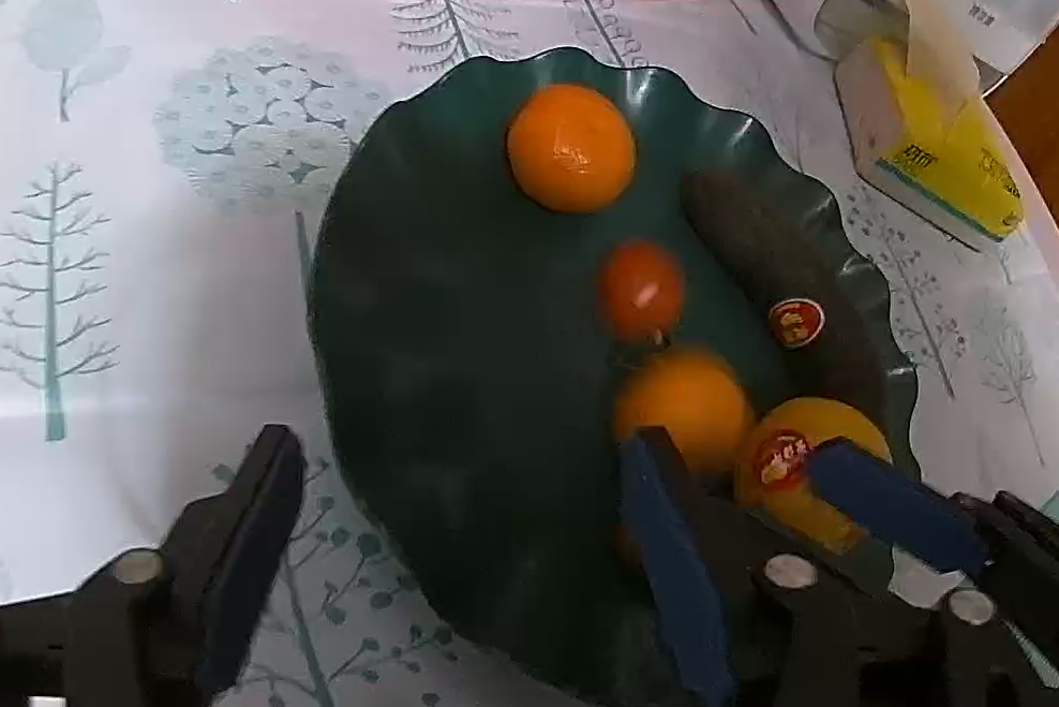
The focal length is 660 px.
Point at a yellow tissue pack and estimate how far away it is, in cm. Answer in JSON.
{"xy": [943, 168], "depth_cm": 30.2}
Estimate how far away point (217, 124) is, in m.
0.221
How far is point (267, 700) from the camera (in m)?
0.140
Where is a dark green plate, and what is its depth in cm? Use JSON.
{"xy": [467, 362], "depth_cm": 19.8}
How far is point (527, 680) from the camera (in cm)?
16.0
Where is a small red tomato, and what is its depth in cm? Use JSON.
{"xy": [640, 275], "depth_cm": 21.3}
